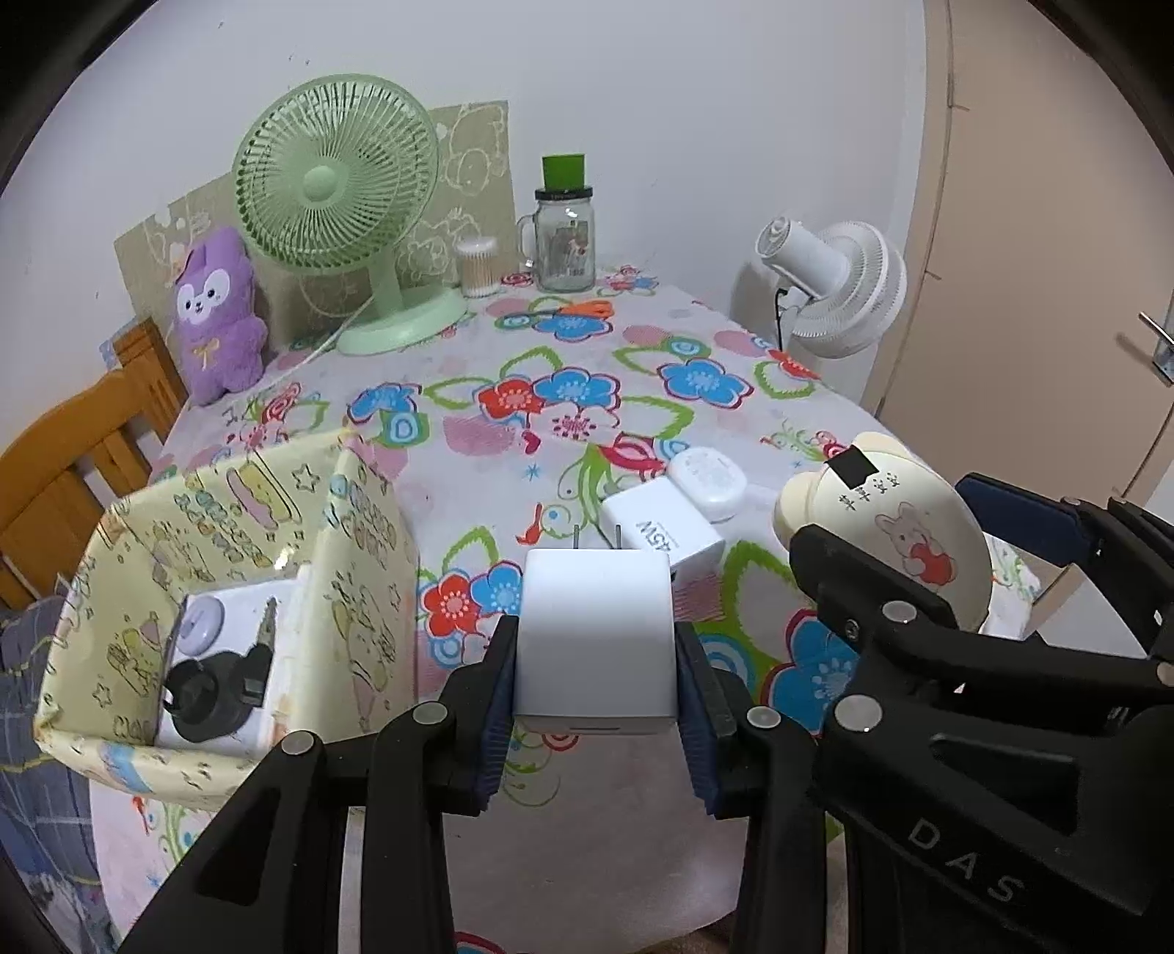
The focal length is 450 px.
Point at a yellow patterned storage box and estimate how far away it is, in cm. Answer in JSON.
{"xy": [221, 529], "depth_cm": 18.7}
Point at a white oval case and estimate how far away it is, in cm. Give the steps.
Location: (709, 481)
Edges: (683, 450), (739, 510)
Span in the image = √((739 - 683)² + (510 - 450)²) = 82 px
Actual span ≈ 5.1 cm
Distance = focal length × actual span / span in the image = 450 × 5.1 / 82 = 28.0 cm
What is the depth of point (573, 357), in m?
0.408
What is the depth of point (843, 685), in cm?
19.0
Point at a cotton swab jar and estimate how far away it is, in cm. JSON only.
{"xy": [478, 266], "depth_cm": 51.6}
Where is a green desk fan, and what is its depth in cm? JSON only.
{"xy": [338, 199], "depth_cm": 28.4}
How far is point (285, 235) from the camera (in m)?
0.294
